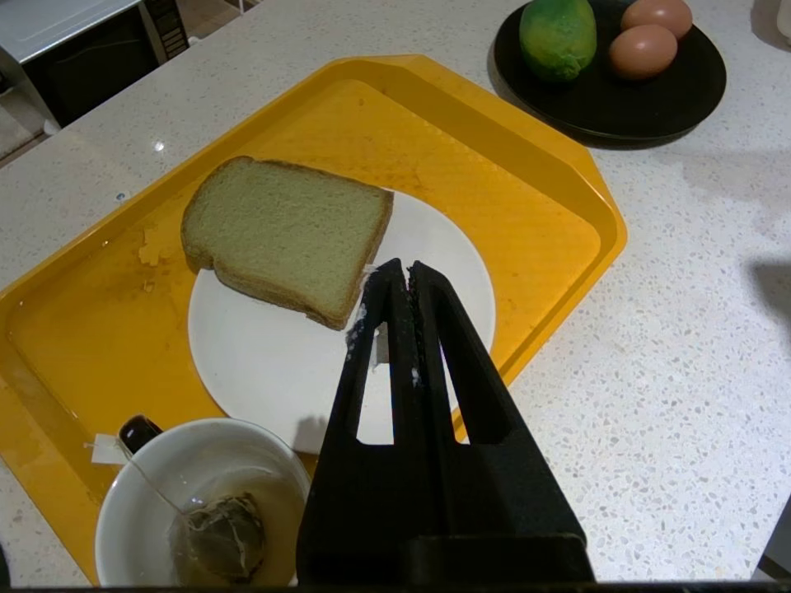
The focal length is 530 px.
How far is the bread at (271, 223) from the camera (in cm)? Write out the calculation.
Real size ≈ 13.2 cm
Endpoints: (195, 193), (368, 263)
Apparent size = √((368 - 195)² + (263 - 193)²) = 187 px
Depth = focal length · real size / apparent size = 530 · 13.2 / 187 = 37.4 cm
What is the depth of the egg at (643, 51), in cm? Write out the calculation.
Real size ≈ 5.7 cm
Endpoints: (611, 62), (676, 41)
Apparent size = √((676 - 611)² + (62 - 41)²) = 68 px
Depth = focal length · real size / apparent size = 530 · 5.7 / 68 = 44.4 cm
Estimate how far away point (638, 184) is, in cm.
43.3
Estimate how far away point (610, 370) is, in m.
0.357
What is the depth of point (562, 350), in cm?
36.5
